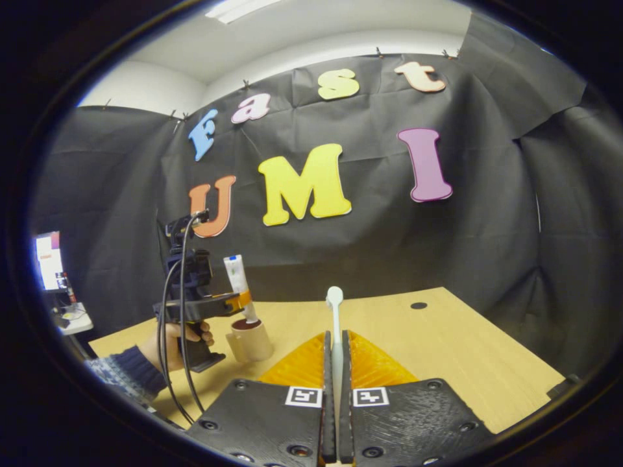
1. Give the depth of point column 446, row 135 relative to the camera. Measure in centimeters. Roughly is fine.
Approximately 58 centimeters.
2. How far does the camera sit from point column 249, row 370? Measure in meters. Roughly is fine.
Approximately 0.34 meters.
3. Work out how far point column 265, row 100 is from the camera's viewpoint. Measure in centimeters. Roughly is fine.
Approximately 91 centimeters.
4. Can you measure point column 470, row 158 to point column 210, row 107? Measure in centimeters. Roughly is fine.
Approximately 156 centimeters.
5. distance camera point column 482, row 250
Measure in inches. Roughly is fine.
Approximately 22 inches.
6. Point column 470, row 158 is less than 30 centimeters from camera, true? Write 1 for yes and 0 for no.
0
